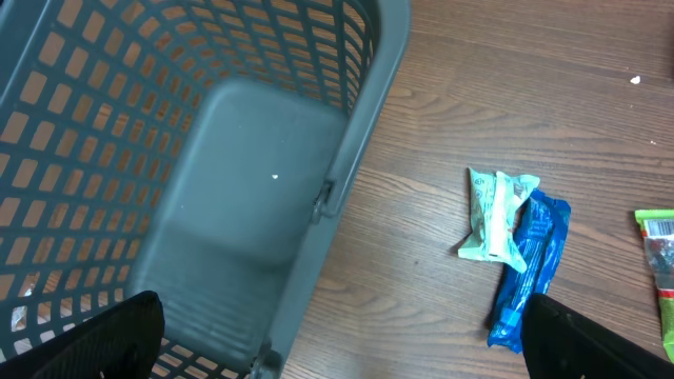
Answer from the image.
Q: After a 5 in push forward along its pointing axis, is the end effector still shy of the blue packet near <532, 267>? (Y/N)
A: Y
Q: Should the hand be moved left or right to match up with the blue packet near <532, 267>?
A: right
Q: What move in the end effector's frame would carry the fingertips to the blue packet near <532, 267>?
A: 9.1 in to the right; 7.4 in down; 10.0 in forward
